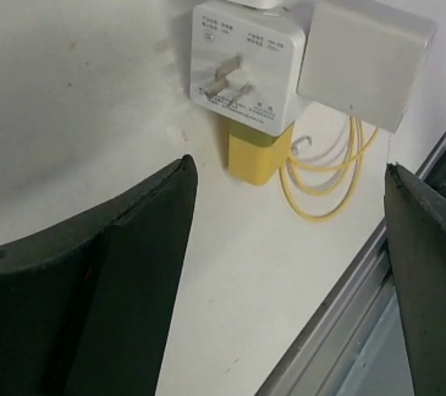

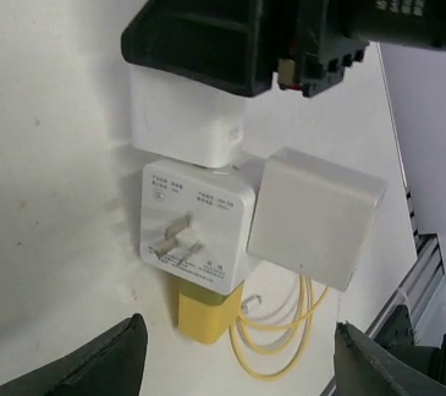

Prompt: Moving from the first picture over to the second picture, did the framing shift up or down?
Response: Up

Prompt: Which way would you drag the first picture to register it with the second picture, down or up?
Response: Down

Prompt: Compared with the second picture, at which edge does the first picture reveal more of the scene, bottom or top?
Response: Bottom

